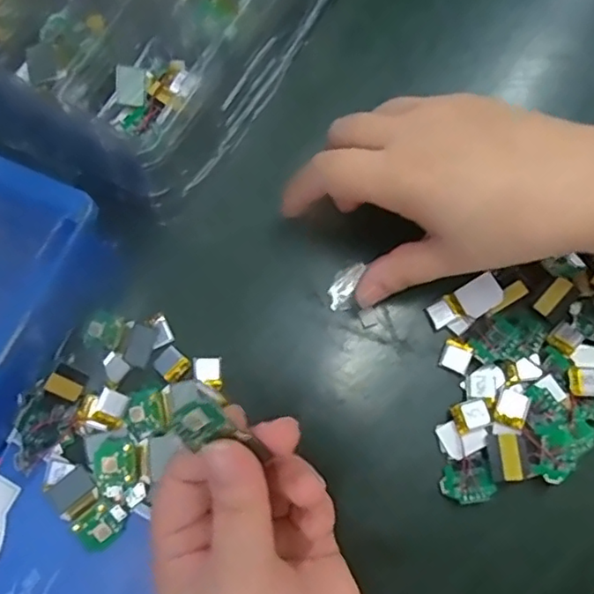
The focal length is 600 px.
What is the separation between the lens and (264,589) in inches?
8.47

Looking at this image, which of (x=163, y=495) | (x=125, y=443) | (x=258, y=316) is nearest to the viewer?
(x=163, y=495)

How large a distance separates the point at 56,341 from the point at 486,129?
0.231m

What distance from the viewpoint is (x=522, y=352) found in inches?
11.99

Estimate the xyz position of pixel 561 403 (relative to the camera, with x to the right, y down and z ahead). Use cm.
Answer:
(12.9, 5.2, 29.4)

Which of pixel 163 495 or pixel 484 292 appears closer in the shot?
pixel 163 495

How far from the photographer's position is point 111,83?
0.304m

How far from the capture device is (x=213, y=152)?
1.023 feet

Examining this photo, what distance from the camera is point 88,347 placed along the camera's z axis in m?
0.309

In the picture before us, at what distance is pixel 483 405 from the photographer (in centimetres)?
29.8

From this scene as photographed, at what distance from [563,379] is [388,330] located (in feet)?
0.293

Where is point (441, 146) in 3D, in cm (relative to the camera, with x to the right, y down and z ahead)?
(6.4, -6.7, 26.8)

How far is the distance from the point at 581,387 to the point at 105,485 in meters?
0.235

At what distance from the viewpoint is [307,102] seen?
0.363 meters

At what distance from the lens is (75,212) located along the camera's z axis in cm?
25.9

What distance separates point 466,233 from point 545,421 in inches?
4.03

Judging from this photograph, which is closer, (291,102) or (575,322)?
(575,322)

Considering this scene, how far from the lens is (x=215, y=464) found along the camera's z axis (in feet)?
0.693

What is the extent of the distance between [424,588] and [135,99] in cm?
28.2

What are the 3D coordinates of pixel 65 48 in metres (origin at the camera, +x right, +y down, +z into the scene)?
(-0.120, -0.129, 0.312)

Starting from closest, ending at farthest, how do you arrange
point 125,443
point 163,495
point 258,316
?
point 163,495, point 125,443, point 258,316

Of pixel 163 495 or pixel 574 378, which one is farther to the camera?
pixel 574 378

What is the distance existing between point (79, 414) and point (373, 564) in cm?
16.0
